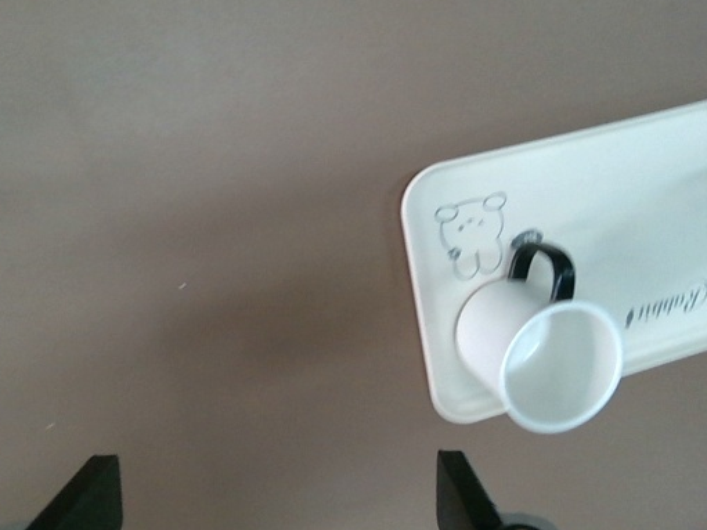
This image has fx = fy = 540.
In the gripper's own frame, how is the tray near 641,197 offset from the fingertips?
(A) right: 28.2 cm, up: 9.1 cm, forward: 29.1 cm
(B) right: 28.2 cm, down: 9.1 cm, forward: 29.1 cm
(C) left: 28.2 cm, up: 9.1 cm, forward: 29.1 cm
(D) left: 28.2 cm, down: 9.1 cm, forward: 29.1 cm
A
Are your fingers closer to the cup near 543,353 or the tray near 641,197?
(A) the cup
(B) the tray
A
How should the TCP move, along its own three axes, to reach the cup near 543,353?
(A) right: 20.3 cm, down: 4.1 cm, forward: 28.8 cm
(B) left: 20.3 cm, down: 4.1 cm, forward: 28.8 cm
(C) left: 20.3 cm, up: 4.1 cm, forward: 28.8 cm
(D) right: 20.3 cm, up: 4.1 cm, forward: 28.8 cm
A
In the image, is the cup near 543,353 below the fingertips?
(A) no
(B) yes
A
